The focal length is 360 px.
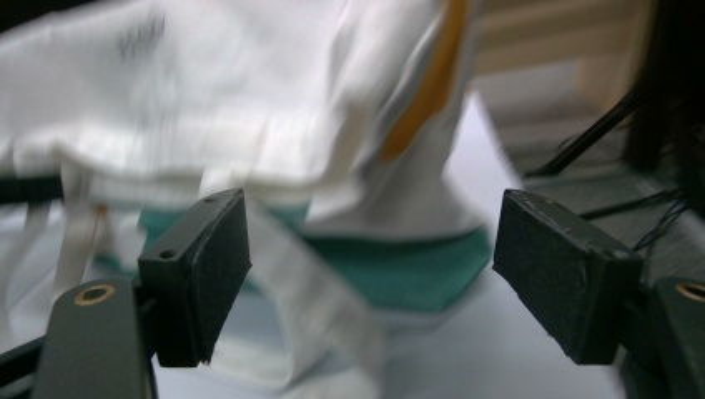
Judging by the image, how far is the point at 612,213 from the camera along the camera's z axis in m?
1.172

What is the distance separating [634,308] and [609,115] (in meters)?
1.477

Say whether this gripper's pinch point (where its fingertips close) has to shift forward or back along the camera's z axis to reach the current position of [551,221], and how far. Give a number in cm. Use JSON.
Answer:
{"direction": "back", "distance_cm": 3.0}

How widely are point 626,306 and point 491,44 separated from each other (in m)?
1.643

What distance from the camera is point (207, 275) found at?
7.8cm

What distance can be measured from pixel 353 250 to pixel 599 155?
5.104 ft

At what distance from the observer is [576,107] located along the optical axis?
1.839m

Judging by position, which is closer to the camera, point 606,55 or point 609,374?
point 609,374

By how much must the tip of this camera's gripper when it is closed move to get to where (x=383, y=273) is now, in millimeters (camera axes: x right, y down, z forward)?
(11, 41, 117)

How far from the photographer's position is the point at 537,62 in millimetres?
1503

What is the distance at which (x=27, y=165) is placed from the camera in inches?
8.45

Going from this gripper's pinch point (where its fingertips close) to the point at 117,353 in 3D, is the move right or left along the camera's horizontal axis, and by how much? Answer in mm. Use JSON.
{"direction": "left", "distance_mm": 44}

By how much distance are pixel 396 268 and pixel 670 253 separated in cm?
117.1

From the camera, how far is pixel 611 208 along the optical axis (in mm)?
1175

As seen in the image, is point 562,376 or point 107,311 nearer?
point 107,311

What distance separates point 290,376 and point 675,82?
4.693 feet

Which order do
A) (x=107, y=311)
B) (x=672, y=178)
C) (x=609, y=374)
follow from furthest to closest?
1. (x=672, y=178)
2. (x=609, y=374)
3. (x=107, y=311)

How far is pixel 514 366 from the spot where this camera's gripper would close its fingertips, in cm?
11.6

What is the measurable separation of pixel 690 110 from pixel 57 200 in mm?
1546

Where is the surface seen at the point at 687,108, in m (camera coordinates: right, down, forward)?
(1.041, -0.279, 1.114)

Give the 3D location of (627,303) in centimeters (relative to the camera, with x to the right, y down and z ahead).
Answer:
(5.2, 2.0, 6.7)

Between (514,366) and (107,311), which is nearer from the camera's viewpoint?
(107,311)

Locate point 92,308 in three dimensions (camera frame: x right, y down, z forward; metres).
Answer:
(-0.046, 0.019, 0.063)

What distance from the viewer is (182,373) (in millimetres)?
218

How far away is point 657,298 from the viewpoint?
0.061 meters

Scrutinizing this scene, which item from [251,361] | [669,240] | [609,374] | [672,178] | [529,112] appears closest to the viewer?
[609,374]

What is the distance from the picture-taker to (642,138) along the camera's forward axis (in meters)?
1.228
